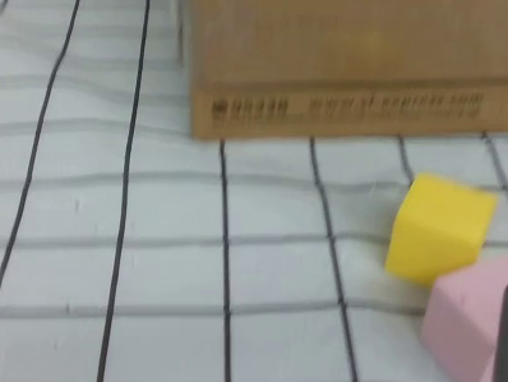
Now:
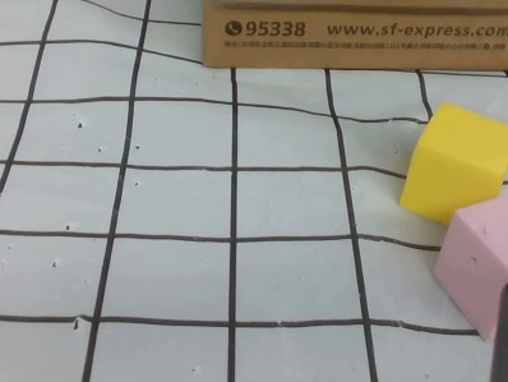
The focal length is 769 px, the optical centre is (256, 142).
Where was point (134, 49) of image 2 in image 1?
[127, 125]
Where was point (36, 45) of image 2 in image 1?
[33, 125]
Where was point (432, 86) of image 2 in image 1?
[412, 150]
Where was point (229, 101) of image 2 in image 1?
[218, 173]
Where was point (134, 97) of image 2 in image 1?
[128, 173]
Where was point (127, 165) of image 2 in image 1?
[123, 241]
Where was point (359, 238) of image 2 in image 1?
[347, 307]
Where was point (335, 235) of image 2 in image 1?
[323, 302]
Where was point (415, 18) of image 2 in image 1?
[391, 90]
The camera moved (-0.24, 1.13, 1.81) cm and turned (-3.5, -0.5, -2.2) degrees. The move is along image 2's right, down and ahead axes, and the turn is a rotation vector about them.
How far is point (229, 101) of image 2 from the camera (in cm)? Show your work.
In image 1: (218, 173)
Lens distortion: small
Corrected for the turn = (218, 173) rotated by (3.5, 0.5, 2.2) degrees = (224, 125)
Parallax in y = 125 − 101 = 24 px
Pixels from centre = 125 − 142 = -17 px
Depth = (focal length × move down − pixels from centre × move ahead) ÷ parallax = (769 × 1.13 − (-17) × 1.81) ÷ 24 = (868.97 − (-30.77)) ÷ 24 = 899.74 ÷ 24 = 37.5 cm
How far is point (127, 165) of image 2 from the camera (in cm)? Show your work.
In image 1: (123, 241)
Lens distortion: small
Corrected for the turn = (123, 241) rotated by (3.5, 0.5, 2.2) degrees = (128, 188)
Parallax in y = 188 − 165 = 23 px
Pixels from centre = 188 − 142 = 46 px
Depth = (focal length × move down − pixels from centre × move ahead) ÷ parallax = (769 × 1.13 − 46 × 1.81) ÷ 23 = (868.97 − 83.26) ÷ 23 = 785.71 ÷ 23 = 34.2 cm
